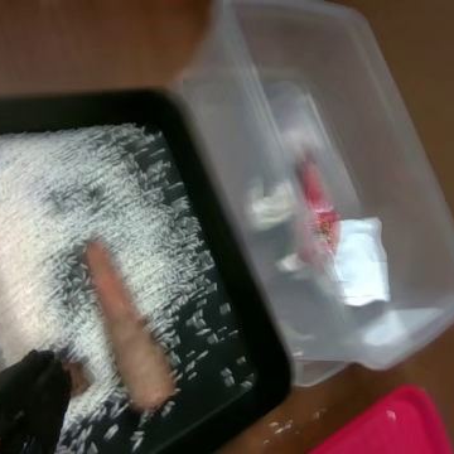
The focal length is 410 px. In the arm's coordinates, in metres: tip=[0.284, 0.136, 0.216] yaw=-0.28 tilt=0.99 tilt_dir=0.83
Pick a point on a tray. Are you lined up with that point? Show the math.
Tray: at (197, 167)
Spot straight below the gripper: (69, 386)
Offset right in the picture ≈ 0.069 m
Offset up in the picture ≈ 0.178 m
Picture right, in the arm's axes = (cos(yaw), sin(yaw)) = (cos(-0.28), sin(-0.28)) = (0.961, -0.276)
Picture up, in the arm's axes = (-sin(yaw), cos(yaw)) = (0.276, 0.961)
Move = offset right * picture right + offset up * picture up = 0.069 * (0.961, -0.276) + 0.178 * (0.276, 0.961) = (0.115, 0.152) m
Goal = tip + move = (0.284, 0.136) + (0.115, 0.152) = (0.399, 0.288) m
Length of the move = sqrt(0.115^2 + 0.152^2) = 0.191 m
Lined up (within 0.02 m)? 0.191 >= 0.02, so no
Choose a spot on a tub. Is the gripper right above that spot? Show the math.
Tub: at (414, 215)
Spot straight below the gripper: (69, 386)
Offset right in the picture ≈ 0.289 m
Offset up in the picture ≈ 0.171 m
Picture right, in the arm's axes = (cos(yaw), sin(yaw)) = (cos(-0.28), sin(-0.28)) = (0.961, -0.276)
Picture up, in the arm's axes = (-sin(yaw), cos(yaw)) = (0.276, 0.961)
Move = offset right * picture right + offset up * picture up = 0.289 * (0.961, -0.276) + 0.171 * (0.276, 0.961) = (0.325, 0.085) m
Goal = tip + move = (0.284, 0.136) + (0.325, 0.085) = (0.609, 0.221) m
Length of the move = sqrt(0.325^2 + 0.085^2) = 0.336 m
Lined up (within 0.02 m)? 0.336 >= 0.02, so no
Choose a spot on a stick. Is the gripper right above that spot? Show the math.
Stick: at (128, 331)
Spot straight below the gripper: (69, 386)
Offset right in the picture ≈ 0.026 m
Offset up in the picture ≈ 0.035 m
Picture right, in the arm's axes = (cos(yaw), sin(yaw)) = (cos(-0.28), sin(-0.28)) = (0.961, -0.276)
Picture up, in the arm's axes = (-sin(yaw), cos(yaw)) = (0.276, 0.961)
Move = offset right * picture right + offset up * picture up = 0.026 * (0.961, -0.276) + 0.035 * (0.276, 0.961) = (0.035, 0.026) m
Goal = tip + move = (0.284, 0.136) + (0.035, 0.026) = (0.319, 0.162) m
Length of the move = sqrt(0.035^2 + 0.026^2) = 0.044 m
Lined up (within 0.02 m)? 0.044 >= 0.02, so no
